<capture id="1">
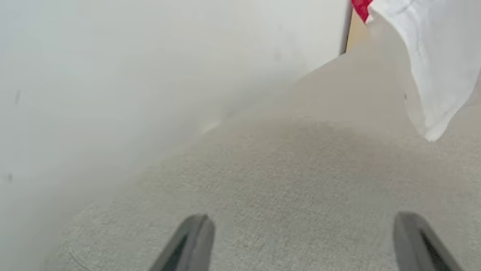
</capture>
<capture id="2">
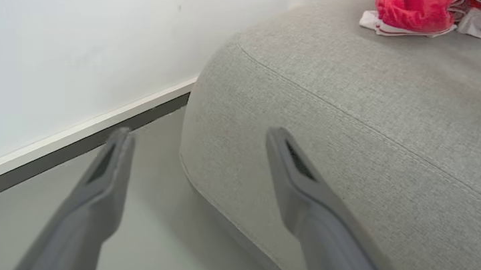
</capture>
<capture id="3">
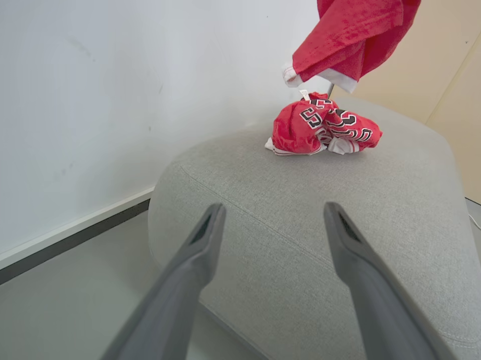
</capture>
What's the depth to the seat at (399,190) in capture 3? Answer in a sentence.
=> In camera coordinates, the seat at (399,190) in capture 3 has a depth of 407 mm.
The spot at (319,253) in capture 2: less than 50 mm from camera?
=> no
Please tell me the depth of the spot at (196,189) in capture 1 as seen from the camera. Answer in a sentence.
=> The photo places the spot at (196,189) in capture 1 at a depth of 416 mm.
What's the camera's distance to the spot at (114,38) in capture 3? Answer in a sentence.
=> The spot at (114,38) in capture 3 has a depth from the camera of 482 mm.
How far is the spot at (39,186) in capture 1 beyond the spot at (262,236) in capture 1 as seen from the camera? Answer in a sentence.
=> The difference in camera distance, the spot at (39,186) in capture 1 minus the spot at (262,236) in capture 1, is 280 mm.
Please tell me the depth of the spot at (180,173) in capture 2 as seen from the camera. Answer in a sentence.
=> The distance between the lens and the spot at (180,173) in capture 2 is 646 mm.
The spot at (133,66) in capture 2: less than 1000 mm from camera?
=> yes
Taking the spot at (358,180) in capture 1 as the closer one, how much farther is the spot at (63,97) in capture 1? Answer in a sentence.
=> The spot at (63,97) in capture 1 is farther from the camera than the spot at (358,180) in capture 1 by 222 mm.
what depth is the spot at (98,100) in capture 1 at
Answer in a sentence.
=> Seen from the camera, the spot at (98,100) in capture 1 lies at a depth of 698 mm.
